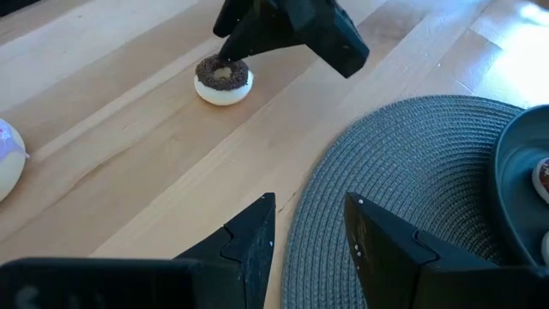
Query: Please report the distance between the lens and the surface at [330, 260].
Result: 20.3 cm
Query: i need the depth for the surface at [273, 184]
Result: 22.4 cm
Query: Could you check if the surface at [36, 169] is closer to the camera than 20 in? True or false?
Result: true
